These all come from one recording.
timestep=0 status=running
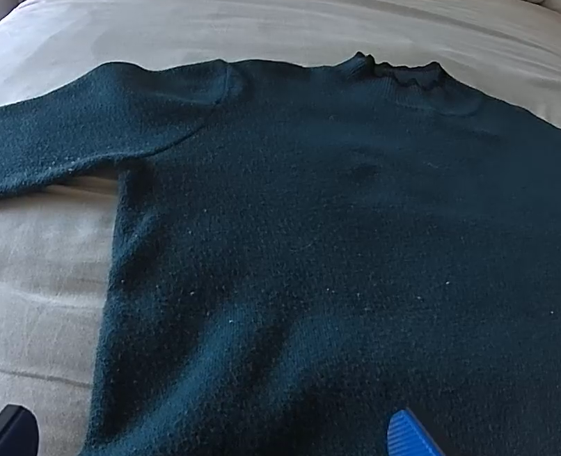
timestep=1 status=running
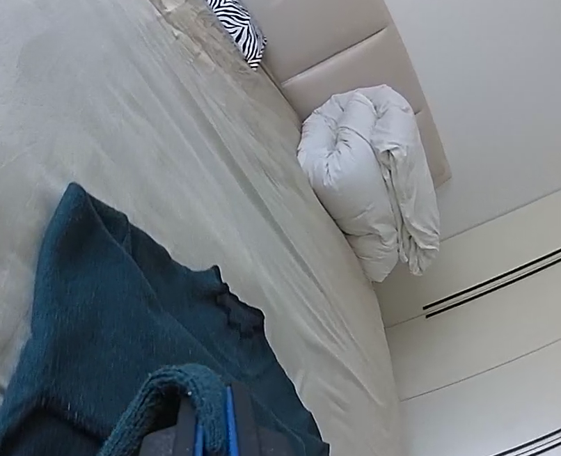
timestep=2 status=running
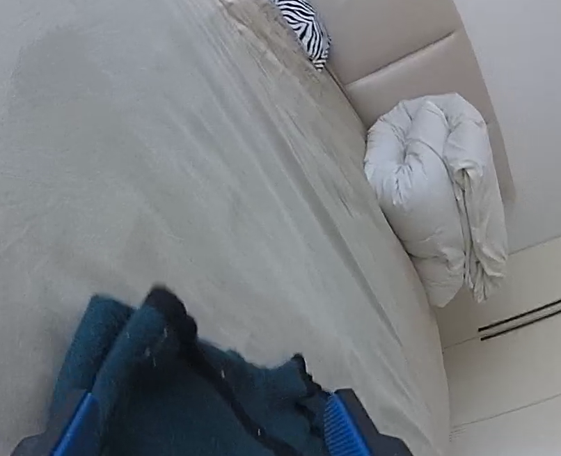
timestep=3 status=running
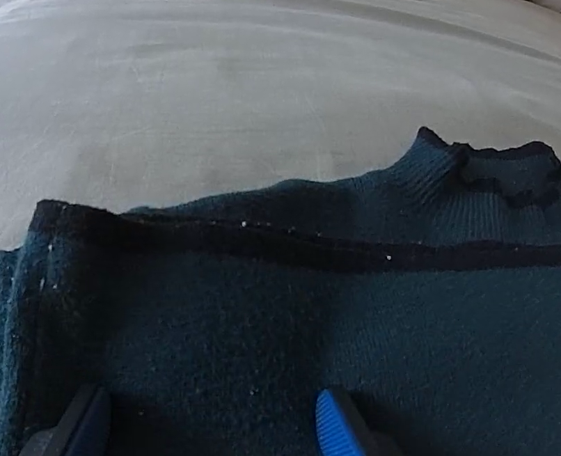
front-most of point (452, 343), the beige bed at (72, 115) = point (452, 343)
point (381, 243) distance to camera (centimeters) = 16.4
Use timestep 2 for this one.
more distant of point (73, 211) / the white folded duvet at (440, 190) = white folded duvet at (440, 190)
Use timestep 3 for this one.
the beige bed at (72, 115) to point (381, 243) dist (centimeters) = 18.7
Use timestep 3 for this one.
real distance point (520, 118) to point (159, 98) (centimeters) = 29.0
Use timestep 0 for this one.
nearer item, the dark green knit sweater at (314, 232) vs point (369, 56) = dark green knit sweater at (314, 232)
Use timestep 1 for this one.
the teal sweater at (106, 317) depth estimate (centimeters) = 25.9
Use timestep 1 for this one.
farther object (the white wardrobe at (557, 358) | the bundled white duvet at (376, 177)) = white wardrobe
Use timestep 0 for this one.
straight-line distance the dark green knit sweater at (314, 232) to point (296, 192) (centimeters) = 3.4
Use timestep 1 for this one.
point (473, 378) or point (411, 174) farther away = point (473, 378)
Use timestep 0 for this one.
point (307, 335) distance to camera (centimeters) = 22.1
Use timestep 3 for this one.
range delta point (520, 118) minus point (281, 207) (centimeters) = 15.1
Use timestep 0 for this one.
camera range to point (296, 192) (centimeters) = 28.8
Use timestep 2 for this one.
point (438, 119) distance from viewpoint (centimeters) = 142.5
